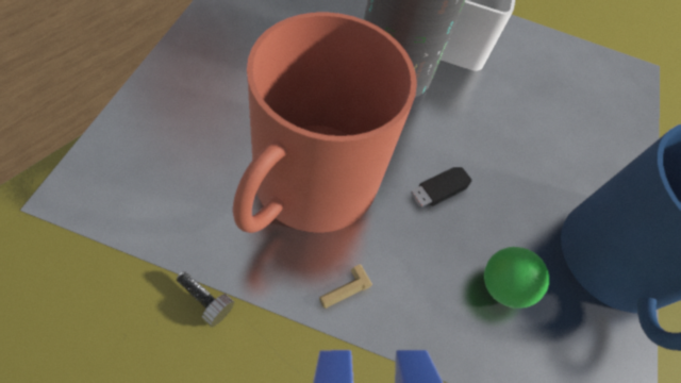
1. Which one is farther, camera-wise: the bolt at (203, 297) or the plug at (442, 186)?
the plug
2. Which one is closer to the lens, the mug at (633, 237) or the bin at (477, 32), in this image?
the mug
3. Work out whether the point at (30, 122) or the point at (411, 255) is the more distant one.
the point at (30, 122)
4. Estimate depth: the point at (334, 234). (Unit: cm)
about 32.5 centimetres
